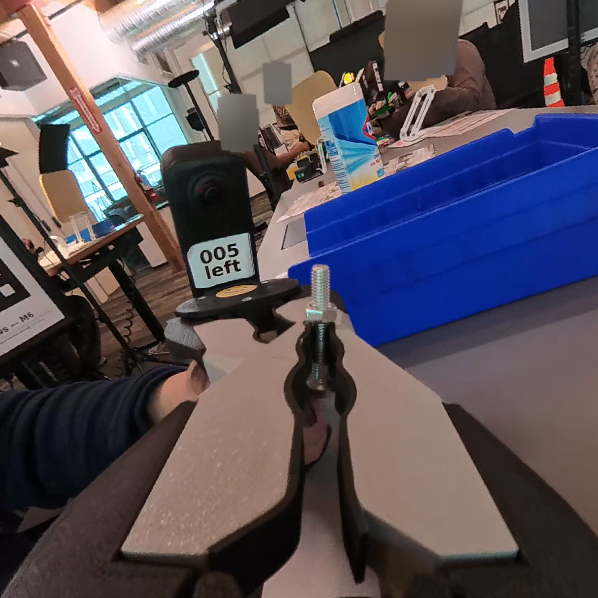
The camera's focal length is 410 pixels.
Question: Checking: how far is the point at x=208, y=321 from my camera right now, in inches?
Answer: Maybe 8.5 inches.

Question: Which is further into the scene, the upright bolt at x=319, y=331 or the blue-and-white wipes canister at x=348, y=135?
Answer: The more distant is the blue-and-white wipes canister.

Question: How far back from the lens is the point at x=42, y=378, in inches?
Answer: Maybe 36.0 inches.

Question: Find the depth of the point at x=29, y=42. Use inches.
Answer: The point at x=29, y=42 sits about 208.4 inches away.

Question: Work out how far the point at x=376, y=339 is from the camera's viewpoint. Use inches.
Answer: Somewhere near 14.4 inches.

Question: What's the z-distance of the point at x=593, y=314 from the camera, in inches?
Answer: The camera is 11.4 inches from the point at x=593, y=314.

